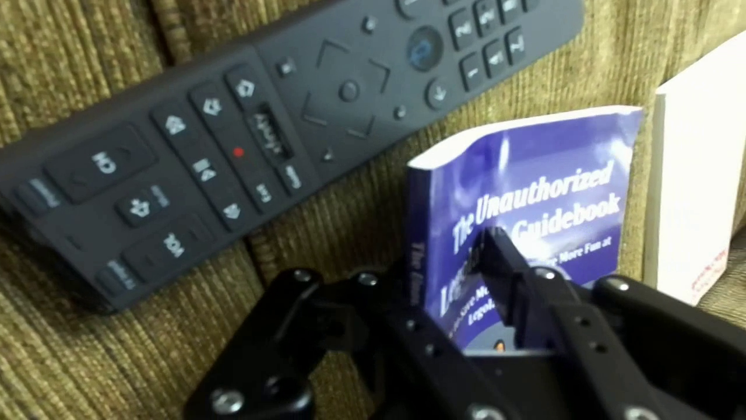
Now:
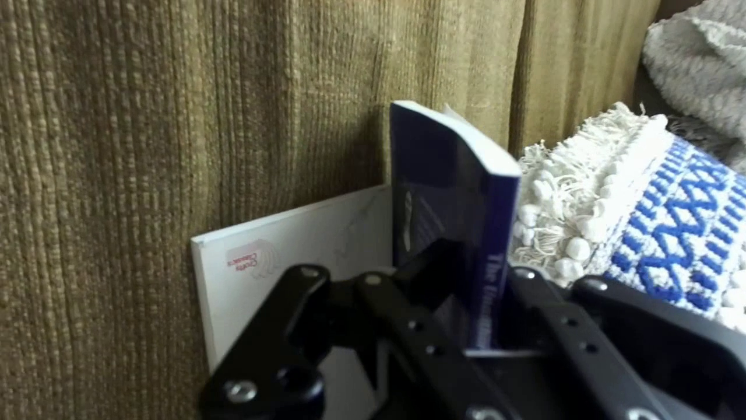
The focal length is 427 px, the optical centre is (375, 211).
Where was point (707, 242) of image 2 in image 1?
out of view
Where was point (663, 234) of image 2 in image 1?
out of view
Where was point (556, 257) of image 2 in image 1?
out of view
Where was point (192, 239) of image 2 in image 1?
[657, 92]
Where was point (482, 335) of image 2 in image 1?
on the gripper
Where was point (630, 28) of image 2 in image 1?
out of view
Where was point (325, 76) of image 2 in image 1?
out of view
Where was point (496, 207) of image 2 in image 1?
moved
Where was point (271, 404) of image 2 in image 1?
on the gripper
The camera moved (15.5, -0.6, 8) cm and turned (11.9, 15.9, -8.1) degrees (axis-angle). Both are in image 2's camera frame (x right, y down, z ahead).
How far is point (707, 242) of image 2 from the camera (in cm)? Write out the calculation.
Match in image 1: out of view, so can't triangulate
Depth by eye ≈ 33.5 cm
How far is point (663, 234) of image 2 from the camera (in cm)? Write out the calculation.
Match in image 1: out of view, so can't triangulate
Depth by eye ≈ 33.8 cm
